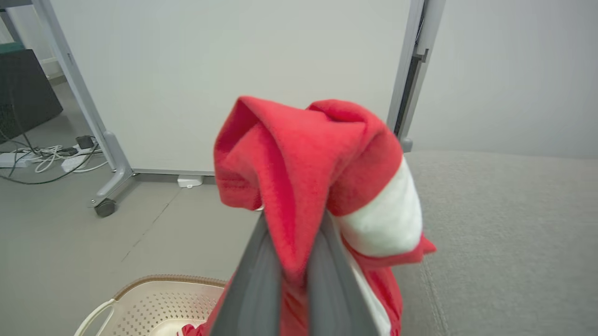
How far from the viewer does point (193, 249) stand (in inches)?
26.41

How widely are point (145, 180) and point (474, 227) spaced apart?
1090 mm

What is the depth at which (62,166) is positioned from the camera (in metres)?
1.03

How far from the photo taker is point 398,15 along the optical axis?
21.37 inches

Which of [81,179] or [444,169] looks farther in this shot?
[81,179]

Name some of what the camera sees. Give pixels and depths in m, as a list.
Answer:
- castor (105,207): 0.772 m

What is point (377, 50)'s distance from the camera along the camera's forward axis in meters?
0.59

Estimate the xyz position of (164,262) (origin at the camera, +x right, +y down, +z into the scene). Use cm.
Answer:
(-37.4, 27.4, 63.6)

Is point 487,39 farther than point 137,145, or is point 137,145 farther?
point 137,145

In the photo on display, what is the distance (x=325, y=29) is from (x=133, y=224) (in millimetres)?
845

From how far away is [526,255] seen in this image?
0.23 meters

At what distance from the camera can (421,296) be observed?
242 millimetres

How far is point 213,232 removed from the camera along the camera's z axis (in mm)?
726

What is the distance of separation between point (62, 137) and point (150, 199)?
107.8 cm

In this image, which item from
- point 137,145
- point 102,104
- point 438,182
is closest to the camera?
point 438,182

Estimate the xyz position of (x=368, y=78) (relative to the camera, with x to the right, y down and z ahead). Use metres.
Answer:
(0.199, -0.244, 0.633)

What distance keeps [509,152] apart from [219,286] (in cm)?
92.4

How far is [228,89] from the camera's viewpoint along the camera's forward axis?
68.1 cm
